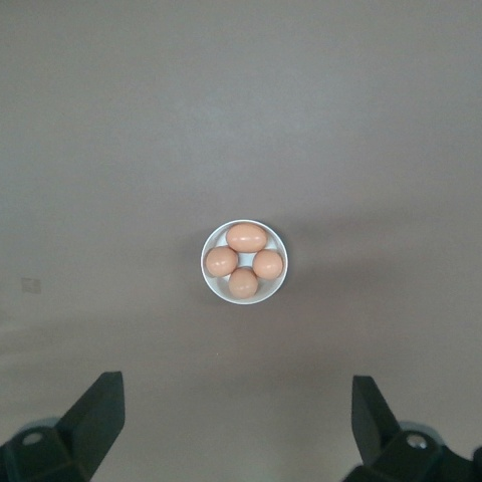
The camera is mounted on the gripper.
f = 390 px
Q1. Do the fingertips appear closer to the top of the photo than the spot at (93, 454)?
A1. yes

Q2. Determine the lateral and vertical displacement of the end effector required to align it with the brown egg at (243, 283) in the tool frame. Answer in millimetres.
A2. left: 18 millimetres, down: 38 millimetres

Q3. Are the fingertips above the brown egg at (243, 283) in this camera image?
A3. no

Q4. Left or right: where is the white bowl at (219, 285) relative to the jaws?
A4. left

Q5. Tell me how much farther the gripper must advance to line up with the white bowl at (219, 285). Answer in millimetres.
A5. 382 millimetres

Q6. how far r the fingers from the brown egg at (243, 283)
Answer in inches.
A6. 14.4 inches

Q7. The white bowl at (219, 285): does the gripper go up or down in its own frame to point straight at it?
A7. down

